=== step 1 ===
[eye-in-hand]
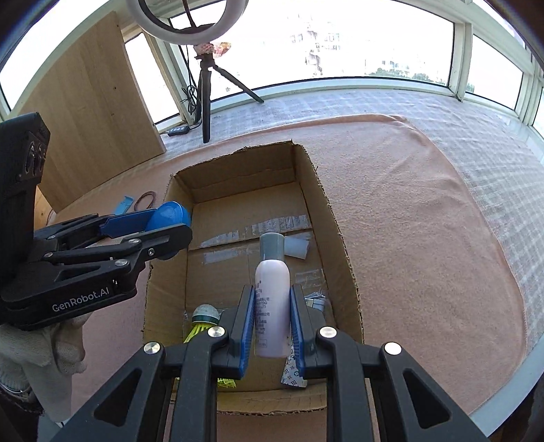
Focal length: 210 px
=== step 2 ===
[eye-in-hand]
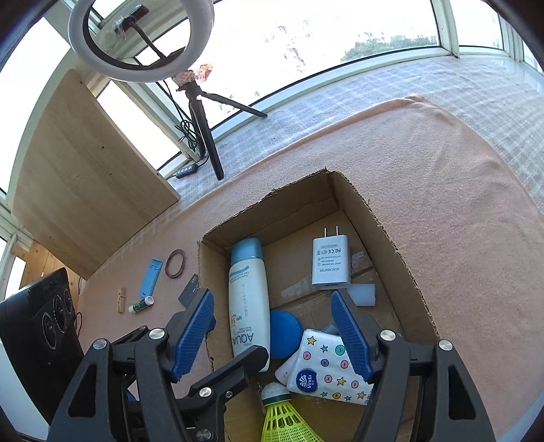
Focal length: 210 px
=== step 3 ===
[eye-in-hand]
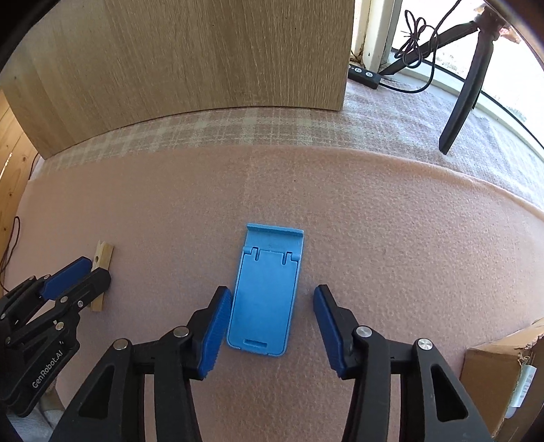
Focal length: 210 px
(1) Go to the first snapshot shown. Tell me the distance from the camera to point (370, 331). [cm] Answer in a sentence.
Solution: Its depth is about 16.8 cm.
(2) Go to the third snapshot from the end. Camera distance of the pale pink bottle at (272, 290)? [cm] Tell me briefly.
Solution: Maybe 11.2 cm.
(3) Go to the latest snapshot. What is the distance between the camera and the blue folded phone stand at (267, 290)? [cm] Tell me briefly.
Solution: Close to 12.0 cm.
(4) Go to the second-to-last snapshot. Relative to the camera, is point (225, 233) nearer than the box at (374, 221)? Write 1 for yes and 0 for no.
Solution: 0
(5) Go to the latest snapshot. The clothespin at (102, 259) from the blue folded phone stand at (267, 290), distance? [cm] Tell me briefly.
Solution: approx 13.7 cm
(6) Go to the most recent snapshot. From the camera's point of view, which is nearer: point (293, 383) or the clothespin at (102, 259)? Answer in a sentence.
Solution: That's point (293, 383).
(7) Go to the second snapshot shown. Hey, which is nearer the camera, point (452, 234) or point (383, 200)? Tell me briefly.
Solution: Point (452, 234), I think.
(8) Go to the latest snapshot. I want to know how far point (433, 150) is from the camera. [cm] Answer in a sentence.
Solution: It's about 15.3 cm away.
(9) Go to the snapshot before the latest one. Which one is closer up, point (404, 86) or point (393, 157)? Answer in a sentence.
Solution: Pretty sure it's point (393, 157).
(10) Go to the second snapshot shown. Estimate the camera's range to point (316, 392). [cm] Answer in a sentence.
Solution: Its depth is about 12.0 cm.
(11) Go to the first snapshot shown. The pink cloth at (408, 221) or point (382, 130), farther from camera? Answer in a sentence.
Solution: The more distant is point (382, 130).
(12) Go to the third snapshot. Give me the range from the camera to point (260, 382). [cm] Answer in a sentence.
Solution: I'd say 10.3 cm.
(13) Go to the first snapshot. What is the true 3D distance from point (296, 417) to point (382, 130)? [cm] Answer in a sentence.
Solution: I'd say 45.1 cm.
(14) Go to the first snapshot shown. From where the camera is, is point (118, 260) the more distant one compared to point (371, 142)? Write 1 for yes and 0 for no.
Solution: 0
